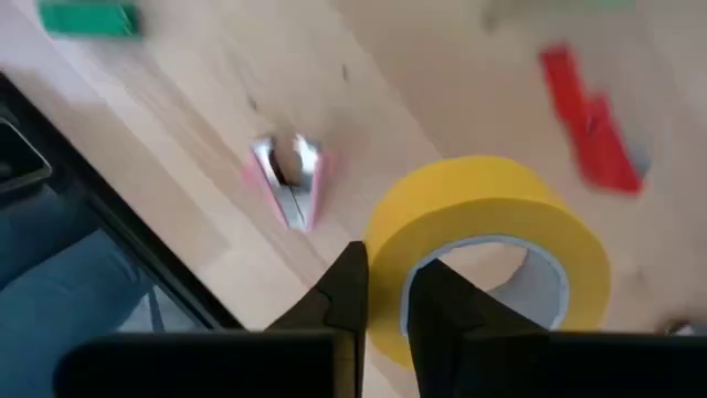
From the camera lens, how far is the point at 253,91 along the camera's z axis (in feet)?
0.609

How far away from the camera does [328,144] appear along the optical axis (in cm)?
18.8

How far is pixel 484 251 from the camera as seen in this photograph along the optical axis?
0.191 m

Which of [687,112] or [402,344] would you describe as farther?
[687,112]

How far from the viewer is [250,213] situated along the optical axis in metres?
0.216

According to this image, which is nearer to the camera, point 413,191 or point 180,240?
point 413,191

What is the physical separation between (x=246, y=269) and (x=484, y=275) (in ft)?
0.481

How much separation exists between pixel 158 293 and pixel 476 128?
9.29 inches

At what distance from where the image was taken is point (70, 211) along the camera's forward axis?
23.6cm

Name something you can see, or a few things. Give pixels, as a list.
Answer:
- yellow tape roll (486,249)

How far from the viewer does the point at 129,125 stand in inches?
8.30

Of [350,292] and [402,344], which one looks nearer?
[350,292]

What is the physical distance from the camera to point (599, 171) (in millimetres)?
159

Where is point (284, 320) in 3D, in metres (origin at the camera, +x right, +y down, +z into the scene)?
(-0.012, 0.021, 0.062)

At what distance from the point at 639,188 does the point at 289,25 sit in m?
0.173

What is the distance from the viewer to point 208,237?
0.230 meters

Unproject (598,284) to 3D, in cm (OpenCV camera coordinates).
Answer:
(6.2, 2.2, 9.0)

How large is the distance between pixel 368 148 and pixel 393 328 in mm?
109
